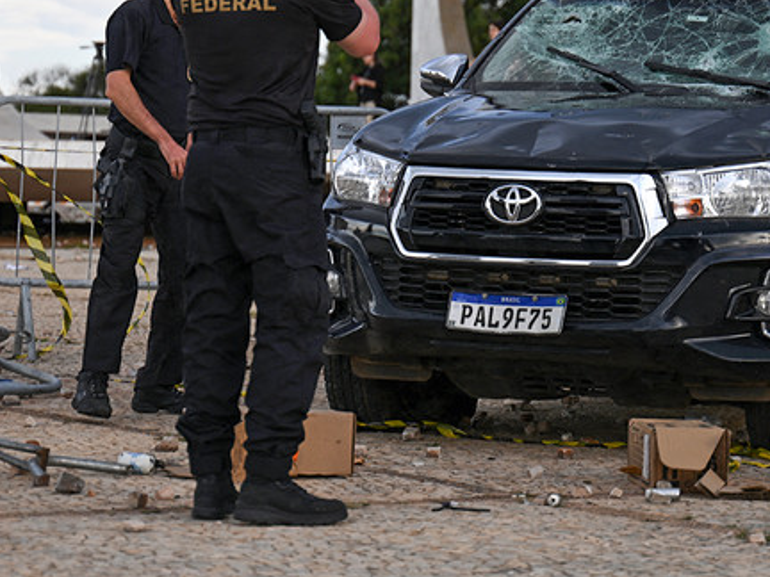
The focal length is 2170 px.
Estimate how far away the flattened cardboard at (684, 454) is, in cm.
725.8
